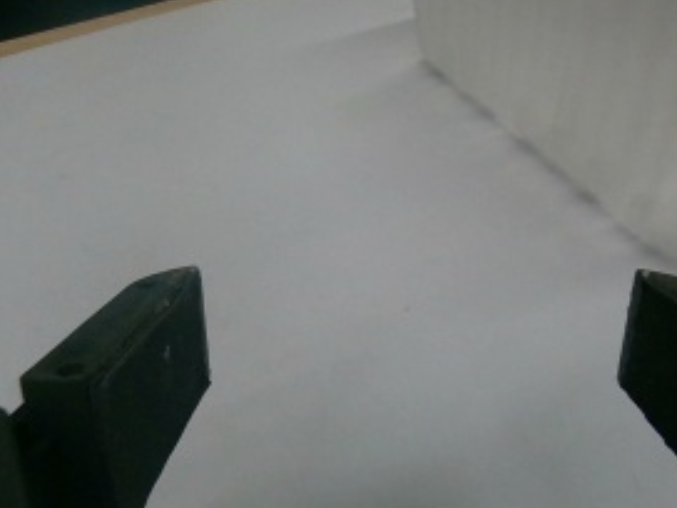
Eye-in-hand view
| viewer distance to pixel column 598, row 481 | 14.3 cm |
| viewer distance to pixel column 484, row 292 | 19.4 cm |
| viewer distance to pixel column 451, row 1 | 26.1 cm |
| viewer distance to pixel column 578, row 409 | 15.8 cm |
